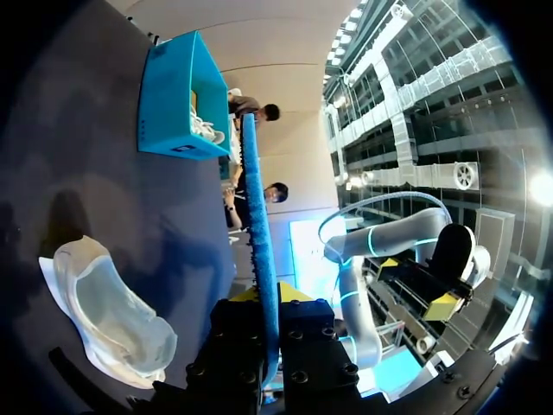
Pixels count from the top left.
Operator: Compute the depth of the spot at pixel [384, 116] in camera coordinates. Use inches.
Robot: 151.9 inches
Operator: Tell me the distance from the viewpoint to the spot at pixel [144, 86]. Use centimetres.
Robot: 26.6 centimetres
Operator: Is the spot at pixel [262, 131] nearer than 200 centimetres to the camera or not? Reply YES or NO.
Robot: NO
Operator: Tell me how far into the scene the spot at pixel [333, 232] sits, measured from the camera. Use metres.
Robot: 1.995 metres
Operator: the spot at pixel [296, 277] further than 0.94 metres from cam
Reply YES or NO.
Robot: YES
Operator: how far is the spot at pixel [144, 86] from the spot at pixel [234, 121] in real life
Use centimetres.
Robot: 162.2 centimetres
